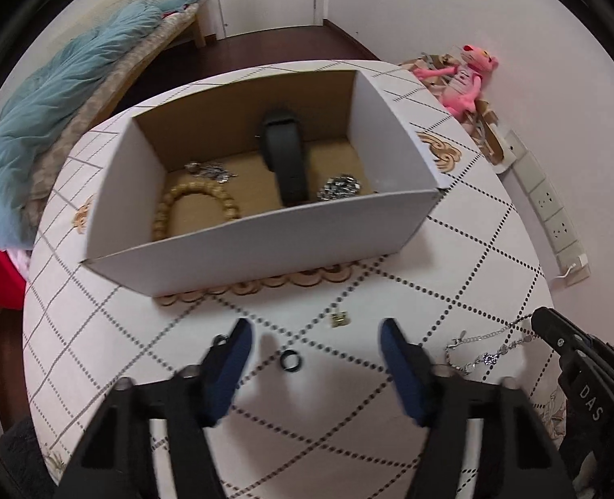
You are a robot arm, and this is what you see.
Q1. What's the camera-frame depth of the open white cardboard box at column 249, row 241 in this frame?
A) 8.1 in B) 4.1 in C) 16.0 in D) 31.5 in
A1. B

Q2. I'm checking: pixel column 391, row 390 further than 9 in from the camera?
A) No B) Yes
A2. A

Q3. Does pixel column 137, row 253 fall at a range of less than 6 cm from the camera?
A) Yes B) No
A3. B

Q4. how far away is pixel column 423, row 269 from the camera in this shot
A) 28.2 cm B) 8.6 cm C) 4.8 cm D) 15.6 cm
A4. D

